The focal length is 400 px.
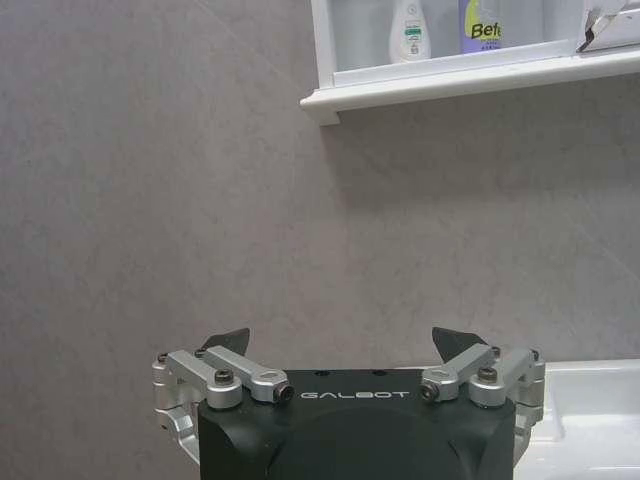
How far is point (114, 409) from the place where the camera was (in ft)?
2.20

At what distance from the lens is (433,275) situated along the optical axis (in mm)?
557

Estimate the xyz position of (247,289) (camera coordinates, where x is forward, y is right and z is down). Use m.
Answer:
(0.602, -0.115, 0.067)

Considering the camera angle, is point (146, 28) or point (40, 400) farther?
point (40, 400)

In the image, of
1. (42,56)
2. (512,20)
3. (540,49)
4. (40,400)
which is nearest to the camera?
(540,49)

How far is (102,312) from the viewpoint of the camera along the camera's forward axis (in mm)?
645

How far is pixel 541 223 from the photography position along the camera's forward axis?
52.5cm

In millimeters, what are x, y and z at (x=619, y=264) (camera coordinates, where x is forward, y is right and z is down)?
(519, 398, 25)

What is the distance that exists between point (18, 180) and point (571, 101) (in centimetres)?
83.0

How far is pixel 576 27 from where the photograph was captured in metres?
0.40

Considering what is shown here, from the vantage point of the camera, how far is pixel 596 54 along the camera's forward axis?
1.276 ft

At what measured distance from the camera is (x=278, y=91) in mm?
551

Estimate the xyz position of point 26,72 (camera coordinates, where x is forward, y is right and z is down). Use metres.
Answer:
(0.602, -0.460, -0.270)

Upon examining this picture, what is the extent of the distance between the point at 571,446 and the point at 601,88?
1.471 ft

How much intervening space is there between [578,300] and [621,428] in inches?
6.51

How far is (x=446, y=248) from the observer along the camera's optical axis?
1.800 ft

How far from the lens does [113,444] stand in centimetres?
68.2

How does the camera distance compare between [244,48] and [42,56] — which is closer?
[244,48]

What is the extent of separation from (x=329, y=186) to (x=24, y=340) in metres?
0.60

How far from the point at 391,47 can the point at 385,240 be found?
0.814 ft

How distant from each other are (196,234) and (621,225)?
0.59m

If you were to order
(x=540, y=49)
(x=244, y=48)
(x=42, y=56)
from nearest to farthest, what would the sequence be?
(x=540, y=49) → (x=244, y=48) → (x=42, y=56)

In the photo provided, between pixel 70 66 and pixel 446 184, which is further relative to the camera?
pixel 70 66
